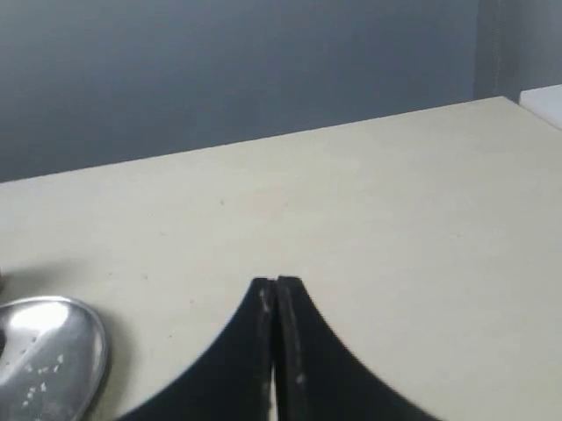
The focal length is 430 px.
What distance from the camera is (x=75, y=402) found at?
310 mm

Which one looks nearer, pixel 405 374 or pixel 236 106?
pixel 405 374

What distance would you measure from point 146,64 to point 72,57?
0.12 metres

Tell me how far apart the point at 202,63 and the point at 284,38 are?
0.512 feet

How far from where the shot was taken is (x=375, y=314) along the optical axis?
0.34 m

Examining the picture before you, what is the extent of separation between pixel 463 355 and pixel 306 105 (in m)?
0.63

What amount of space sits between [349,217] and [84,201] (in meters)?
0.36

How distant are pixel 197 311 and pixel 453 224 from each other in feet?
0.83

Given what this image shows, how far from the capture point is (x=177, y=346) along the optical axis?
0.35 m

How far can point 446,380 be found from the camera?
28.7cm

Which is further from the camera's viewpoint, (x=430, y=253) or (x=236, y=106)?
(x=236, y=106)

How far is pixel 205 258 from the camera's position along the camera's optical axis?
0.44 metres

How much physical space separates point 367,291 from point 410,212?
12.1 centimetres

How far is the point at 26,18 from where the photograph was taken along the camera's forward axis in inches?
28.55

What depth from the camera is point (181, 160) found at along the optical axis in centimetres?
64.3

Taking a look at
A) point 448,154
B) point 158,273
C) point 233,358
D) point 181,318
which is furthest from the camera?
point 448,154

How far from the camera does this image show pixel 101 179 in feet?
2.08

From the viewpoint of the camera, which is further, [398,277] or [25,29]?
[25,29]

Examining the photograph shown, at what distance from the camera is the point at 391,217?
44.8 cm

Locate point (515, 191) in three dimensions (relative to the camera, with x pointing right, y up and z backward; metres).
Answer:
(0.242, 0.001, -0.450)

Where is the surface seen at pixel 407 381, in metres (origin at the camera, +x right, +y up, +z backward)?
(0.085, -0.126, -0.290)

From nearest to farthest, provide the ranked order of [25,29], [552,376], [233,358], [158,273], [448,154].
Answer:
1. [233,358]
2. [552,376]
3. [158,273]
4. [448,154]
5. [25,29]

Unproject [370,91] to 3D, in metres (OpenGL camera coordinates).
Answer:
(0.180, 0.200, -0.861)
